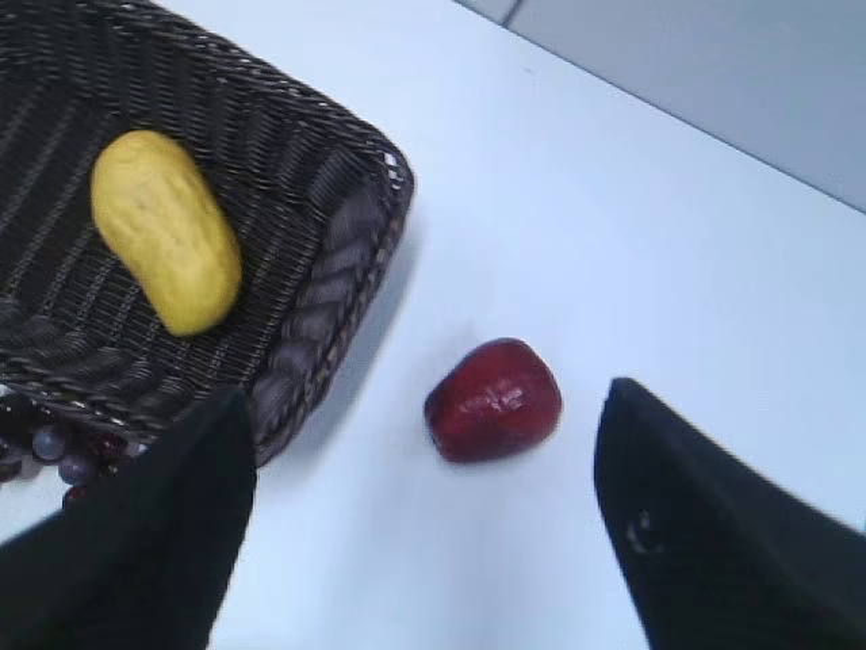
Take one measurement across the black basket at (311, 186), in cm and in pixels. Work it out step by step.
True size ≈ 20.1 cm
Opposite edges: (57, 410), (237, 49)
Size in pixels = sqrt((237 - 57)^2 + (410 - 49)^2) = 403 px
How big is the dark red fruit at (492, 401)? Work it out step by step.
True size ≈ 7.7 cm
Opposite edges: (432, 429), (552, 375)
Size in pixels = sqrt((552 - 432)^2 + (429 - 375)^2) = 132 px
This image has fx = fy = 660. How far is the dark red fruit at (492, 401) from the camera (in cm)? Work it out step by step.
Depth = focal length * true size / size in pixels = 660 * 7.7 / 132 = 38.5 cm
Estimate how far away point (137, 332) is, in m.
0.405
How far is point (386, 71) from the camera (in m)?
0.466
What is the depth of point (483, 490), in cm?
44.1
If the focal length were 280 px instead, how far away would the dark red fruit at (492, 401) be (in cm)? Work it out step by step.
Depth = focal length * true size / size in pixels = 280 * 7.7 / 132 = 16.3 cm
